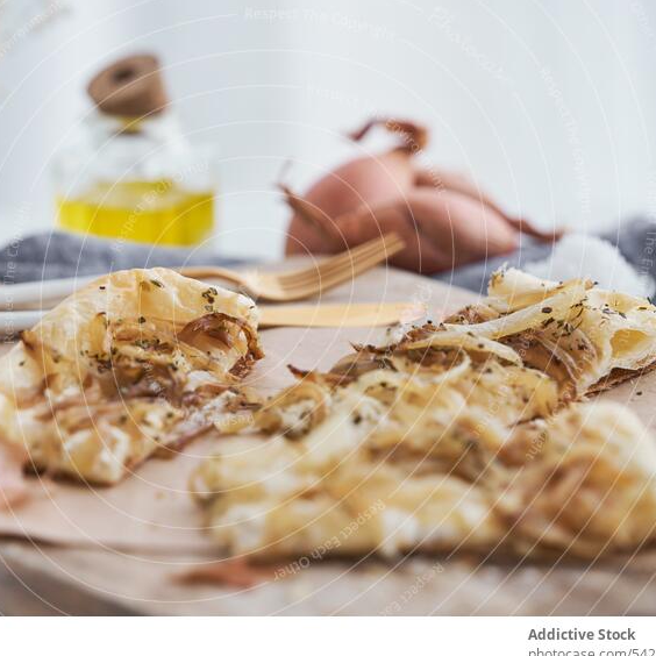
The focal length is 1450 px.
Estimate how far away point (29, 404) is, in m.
0.500
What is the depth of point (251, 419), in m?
0.507
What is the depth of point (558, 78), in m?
1.021
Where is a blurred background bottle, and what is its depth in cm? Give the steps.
Position in the image: (135, 164)
Endpoints: (112, 64), (156, 243)
Size in the image = sqrt((156 - 112)^2 + (243 - 64)^2) = 184 px
Physical size: about 10.2 cm
Distance from the camera = focal length * physical size / size in the image = 1450 * 10.2 / 184 = 80.4 cm
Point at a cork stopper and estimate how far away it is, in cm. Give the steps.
Position in the image: (129, 87)
Endpoints: (88, 93), (162, 84)
Size in the image = sqrt((162 - 88)^2 + (93 - 84)^2) = 75 px
Physical size: about 3.9 cm
Distance from the camera = focal length * physical size / size in the image = 1450 * 3.9 / 75 = 75.4 cm
